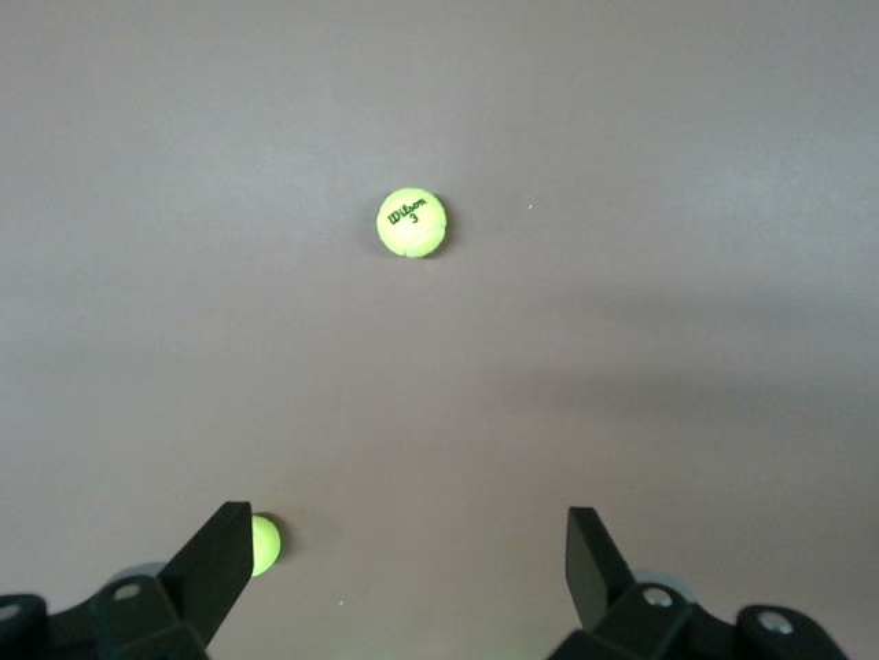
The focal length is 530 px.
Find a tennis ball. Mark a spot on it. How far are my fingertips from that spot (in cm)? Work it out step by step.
Where the fingertips would meet: pixel (410, 537), depth ≈ 16.4 cm
Tennis ball: pixel (409, 220), depth ≈ 51.0 cm
Ahead = object depth - fingertip depth = 51.0 - 16.4 = 34.6 cm
Right of the fingertips ≈ -2.2 cm
Down from the fingertips ≈ -17.2 cm
Distance = √(ahead² + right² + down²) = √(34.6² + (-2.2)² + (-17.2)²) = 38.7 cm
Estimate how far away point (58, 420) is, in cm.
64.5
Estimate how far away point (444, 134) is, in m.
0.55
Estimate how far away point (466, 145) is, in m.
0.55
